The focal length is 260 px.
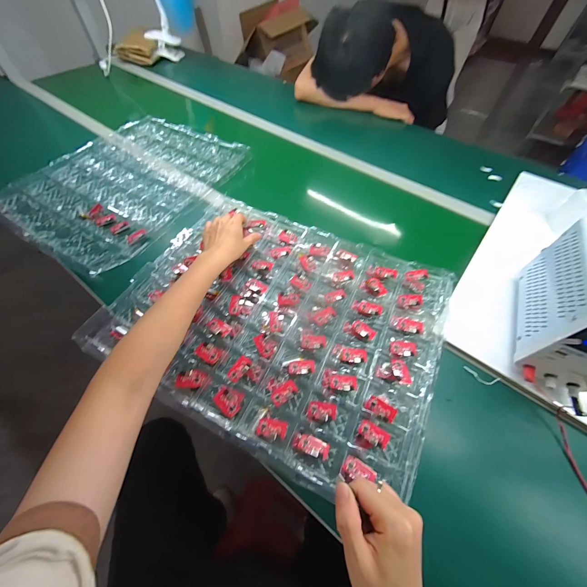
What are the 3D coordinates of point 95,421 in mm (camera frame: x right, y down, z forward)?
(-179, 116, 236)

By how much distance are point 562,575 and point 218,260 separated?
1.915 feet

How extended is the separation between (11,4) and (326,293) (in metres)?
1.61

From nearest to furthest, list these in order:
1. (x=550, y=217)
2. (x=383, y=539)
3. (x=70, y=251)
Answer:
(x=383, y=539) < (x=70, y=251) < (x=550, y=217)

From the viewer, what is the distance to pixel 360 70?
782mm

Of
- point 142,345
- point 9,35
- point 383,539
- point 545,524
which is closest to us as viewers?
point 383,539

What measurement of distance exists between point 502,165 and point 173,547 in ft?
3.69

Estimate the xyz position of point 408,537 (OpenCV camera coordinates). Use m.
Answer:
(0.085, 0.180, 0.193)

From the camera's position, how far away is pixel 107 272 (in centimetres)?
48.3

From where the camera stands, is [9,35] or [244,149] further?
[9,35]

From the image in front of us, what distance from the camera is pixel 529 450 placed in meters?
0.36

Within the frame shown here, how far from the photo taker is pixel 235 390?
0.37m

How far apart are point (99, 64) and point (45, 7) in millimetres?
403

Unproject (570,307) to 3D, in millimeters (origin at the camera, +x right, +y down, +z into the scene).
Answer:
(342, 17, 323)

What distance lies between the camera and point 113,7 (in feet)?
2.94

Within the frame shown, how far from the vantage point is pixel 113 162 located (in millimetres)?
663

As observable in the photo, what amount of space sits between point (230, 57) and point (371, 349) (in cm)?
263.3

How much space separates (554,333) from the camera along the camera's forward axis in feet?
1.08

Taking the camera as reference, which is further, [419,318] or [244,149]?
[244,149]

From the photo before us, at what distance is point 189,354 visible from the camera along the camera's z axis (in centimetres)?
38.6

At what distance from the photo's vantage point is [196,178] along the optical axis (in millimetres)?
640

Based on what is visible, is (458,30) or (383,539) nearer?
(383,539)

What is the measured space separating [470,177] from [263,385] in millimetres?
770
